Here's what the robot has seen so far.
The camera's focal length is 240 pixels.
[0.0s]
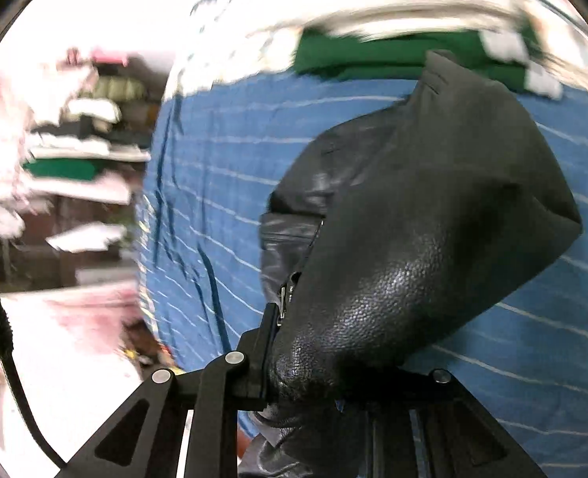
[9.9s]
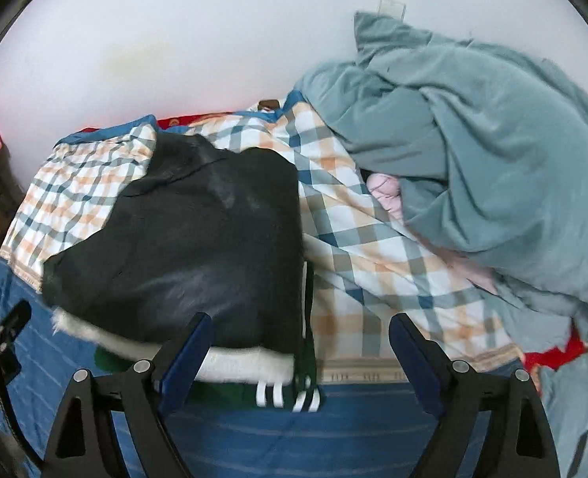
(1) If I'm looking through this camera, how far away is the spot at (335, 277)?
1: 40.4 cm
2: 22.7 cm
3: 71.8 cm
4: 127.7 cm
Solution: 1: 40.4 cm
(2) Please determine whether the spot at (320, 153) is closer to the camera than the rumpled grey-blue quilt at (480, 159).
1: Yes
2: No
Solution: 2: No
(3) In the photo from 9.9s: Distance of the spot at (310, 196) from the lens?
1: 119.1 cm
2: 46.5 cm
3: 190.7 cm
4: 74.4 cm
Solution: 2: 46.5 cm
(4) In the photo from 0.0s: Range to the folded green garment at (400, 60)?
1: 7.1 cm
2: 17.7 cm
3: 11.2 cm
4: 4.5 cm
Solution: 2: 17.7 cm
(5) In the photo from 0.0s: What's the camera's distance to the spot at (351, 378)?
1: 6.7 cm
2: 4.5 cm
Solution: 1: 6.7 cm
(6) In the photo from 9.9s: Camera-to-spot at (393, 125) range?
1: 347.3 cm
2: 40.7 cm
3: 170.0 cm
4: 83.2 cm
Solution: 2: 40.7 cm
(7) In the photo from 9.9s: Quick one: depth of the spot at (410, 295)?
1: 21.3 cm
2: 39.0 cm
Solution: 2: 39.0 cm
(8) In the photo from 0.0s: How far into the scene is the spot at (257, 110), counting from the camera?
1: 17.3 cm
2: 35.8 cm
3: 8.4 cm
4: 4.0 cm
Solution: 2: 35.8 cm
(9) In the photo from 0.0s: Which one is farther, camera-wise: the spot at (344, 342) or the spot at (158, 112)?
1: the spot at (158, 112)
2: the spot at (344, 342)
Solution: 1: the spot at (158, 112)
